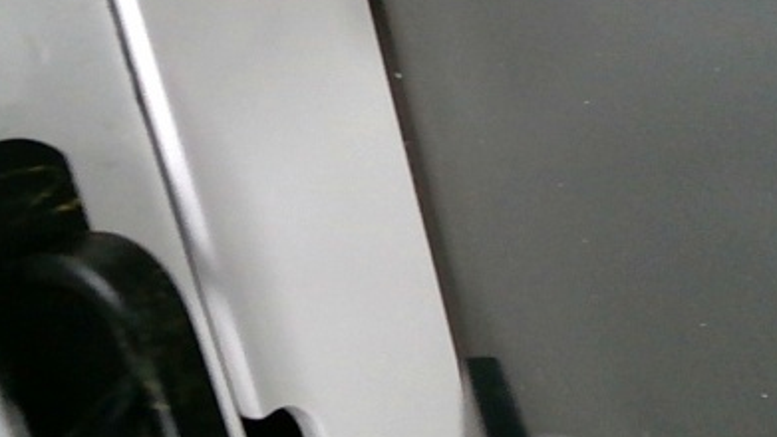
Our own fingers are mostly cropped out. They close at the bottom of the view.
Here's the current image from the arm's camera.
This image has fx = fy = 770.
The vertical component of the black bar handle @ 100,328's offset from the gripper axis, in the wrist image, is three centimetres up.
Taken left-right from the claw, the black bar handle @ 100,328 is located four centimetres left.
